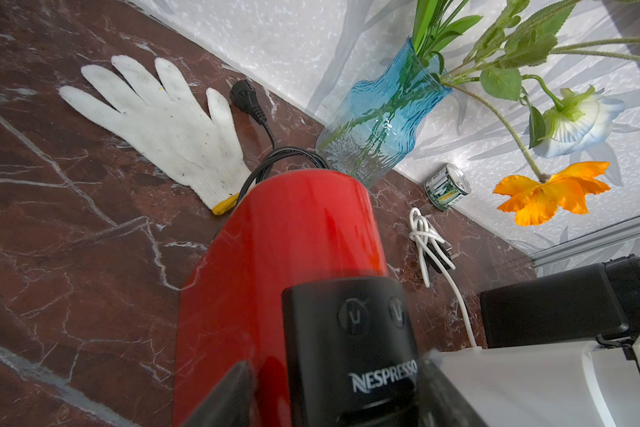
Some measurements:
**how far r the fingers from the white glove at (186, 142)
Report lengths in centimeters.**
30.6 cm

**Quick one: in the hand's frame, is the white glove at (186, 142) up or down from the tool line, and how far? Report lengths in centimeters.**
3.6 cm up

